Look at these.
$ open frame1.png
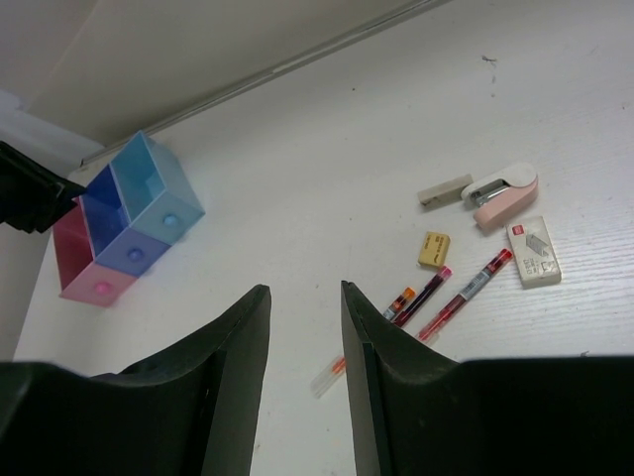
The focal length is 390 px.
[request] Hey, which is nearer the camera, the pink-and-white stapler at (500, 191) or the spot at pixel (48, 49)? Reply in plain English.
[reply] The pink-and-white stapler at (500, 191).
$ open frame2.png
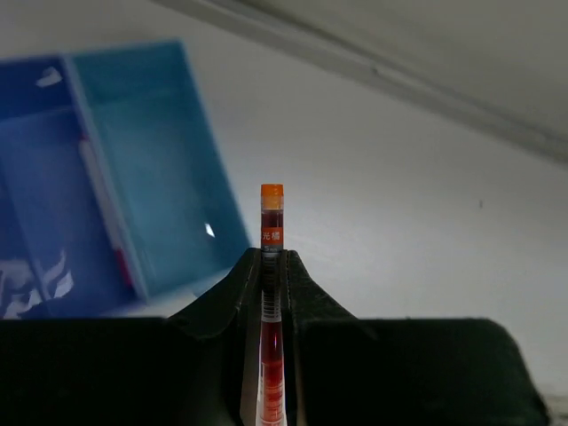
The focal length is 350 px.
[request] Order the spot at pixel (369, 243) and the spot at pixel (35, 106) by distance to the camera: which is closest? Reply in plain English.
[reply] Going with the spot at pixel (35, 106).
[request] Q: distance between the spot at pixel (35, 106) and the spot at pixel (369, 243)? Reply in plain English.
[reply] 29.9 cm or so.
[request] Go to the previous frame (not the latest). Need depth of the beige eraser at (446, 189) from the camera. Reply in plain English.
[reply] 38.5 cm.
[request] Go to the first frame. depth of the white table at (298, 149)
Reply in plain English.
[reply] The camera is 53.1 cm from the white table at (298, 149).
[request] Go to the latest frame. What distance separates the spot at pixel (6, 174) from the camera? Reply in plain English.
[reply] That's 25.2 cm.
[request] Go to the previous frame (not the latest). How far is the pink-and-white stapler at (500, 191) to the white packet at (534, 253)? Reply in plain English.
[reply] My estimate is 6.4 cm.
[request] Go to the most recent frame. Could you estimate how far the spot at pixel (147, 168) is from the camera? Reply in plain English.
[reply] I'd say 28.3 cm.
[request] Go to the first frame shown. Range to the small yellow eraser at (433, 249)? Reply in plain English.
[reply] Maybe 37.6 cm.
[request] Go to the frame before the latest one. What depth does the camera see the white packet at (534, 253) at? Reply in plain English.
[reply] 32.9 cm from the camera.
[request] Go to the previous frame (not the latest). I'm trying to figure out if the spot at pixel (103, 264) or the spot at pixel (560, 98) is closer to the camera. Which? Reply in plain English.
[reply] I'd say the spot at pixel (560, 98).
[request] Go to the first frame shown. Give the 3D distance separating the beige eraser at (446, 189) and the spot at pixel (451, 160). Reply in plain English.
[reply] My estimate is 4.9 cm.
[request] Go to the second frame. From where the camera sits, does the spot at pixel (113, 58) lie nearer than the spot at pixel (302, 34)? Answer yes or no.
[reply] Yes
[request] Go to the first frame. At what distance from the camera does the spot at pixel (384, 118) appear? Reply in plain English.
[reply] The depth is 47.9 cm.
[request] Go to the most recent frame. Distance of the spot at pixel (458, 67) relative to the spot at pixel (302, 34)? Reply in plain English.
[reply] It comes to 17.7 cm.
